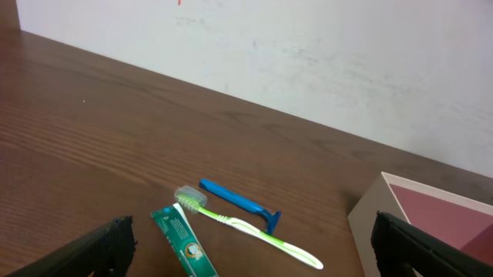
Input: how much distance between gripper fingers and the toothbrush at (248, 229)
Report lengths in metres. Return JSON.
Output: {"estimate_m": 0.209}
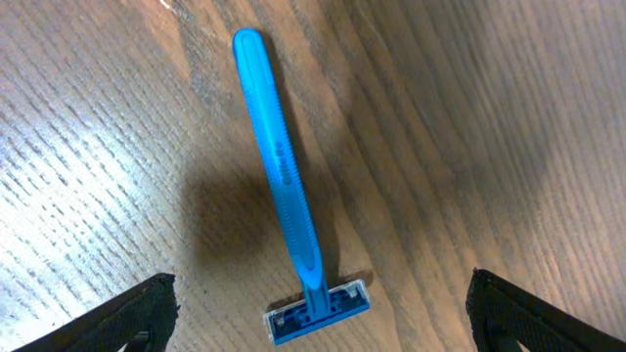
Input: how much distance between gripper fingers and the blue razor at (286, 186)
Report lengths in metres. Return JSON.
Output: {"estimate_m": 0.035}
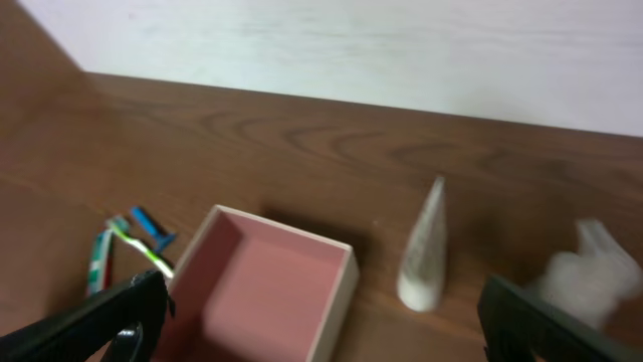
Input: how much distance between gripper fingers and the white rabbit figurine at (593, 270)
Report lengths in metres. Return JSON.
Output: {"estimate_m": 0.256}
